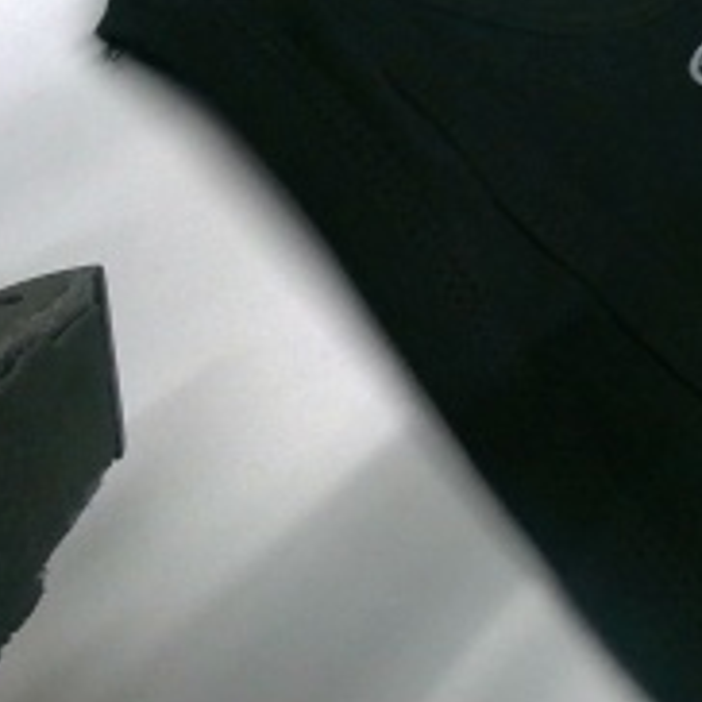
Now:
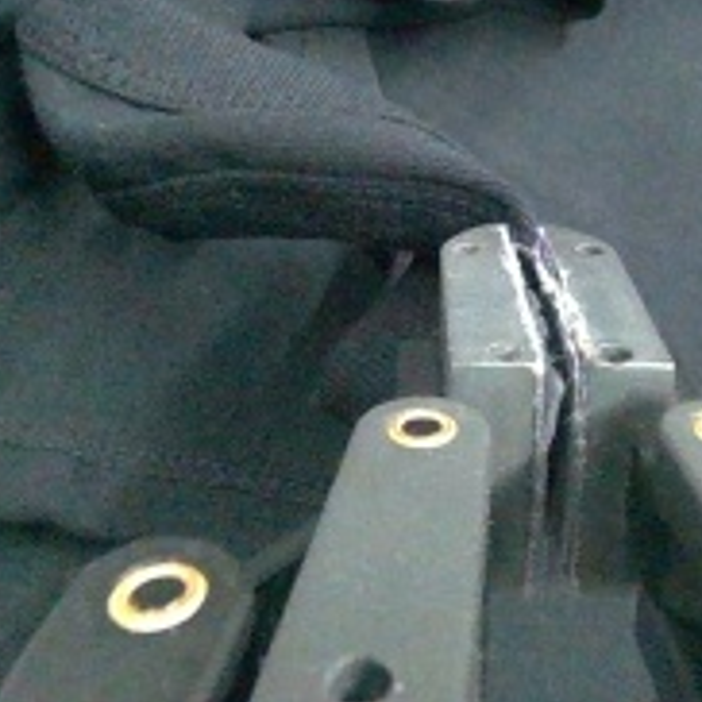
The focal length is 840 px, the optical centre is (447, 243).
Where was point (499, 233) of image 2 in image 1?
moved
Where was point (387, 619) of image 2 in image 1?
out of view
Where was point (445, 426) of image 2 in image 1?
moved
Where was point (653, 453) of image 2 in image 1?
on the gripper
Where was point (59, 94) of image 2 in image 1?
out of view
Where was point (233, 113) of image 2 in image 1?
out of view
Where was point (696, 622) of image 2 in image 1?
on the gripper
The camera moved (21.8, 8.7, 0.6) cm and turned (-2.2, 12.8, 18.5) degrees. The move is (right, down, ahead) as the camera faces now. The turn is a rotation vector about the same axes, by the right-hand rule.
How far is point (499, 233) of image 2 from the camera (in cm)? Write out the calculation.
Same point in image 1: it moved, so can't triangulate
Depth by eye ~ 11.8 cm
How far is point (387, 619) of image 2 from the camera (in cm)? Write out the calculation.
Same point in image 1: out of view, so can't triangulate
Depth by eye ~ 5.2 cm
